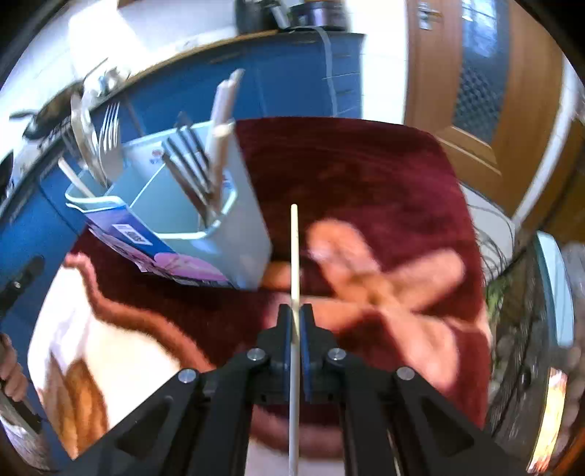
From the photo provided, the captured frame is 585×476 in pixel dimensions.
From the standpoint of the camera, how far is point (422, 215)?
186mm

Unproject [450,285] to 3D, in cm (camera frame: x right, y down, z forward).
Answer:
(13.0, 2.6, 15.1)

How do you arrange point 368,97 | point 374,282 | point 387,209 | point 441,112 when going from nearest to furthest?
point 374,282 → point 387,209 → point 441,112 → point 368,97

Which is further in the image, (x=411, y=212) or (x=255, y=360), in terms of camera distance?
(x=411, y=212)

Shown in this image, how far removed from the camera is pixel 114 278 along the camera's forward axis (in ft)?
0.649

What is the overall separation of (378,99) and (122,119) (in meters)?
1.344

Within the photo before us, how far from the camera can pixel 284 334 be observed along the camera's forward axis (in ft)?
0.303

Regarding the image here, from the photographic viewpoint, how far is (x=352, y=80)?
98.1 centimetres

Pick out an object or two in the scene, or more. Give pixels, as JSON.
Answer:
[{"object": "chopstick", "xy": [294, 256]}, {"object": "utensil caddy", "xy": [233, 220]}]

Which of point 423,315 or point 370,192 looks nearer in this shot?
point 423,315

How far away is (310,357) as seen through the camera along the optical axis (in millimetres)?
77

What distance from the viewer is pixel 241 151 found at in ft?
0.988

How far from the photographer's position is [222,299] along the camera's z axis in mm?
167

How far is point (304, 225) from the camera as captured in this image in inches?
7.81

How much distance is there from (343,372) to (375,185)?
200 millimetres

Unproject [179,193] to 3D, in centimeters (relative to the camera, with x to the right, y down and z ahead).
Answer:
(-9.7, -5.2, 16.9)

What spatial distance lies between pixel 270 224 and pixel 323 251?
5.7 centimetres

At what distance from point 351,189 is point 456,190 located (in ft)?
0.435
